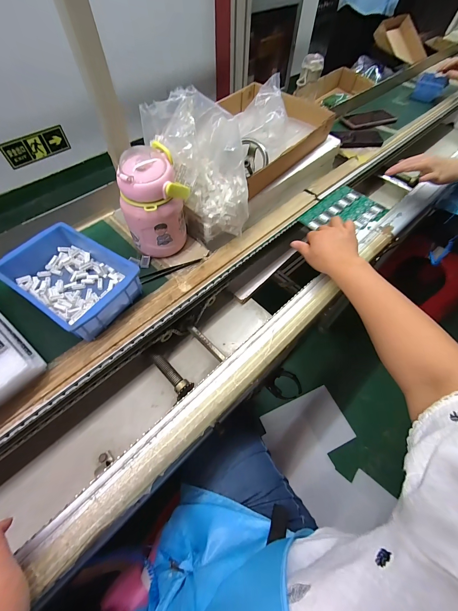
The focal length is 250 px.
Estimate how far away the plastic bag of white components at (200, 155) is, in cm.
45.5
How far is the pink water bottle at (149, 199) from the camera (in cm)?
43.2
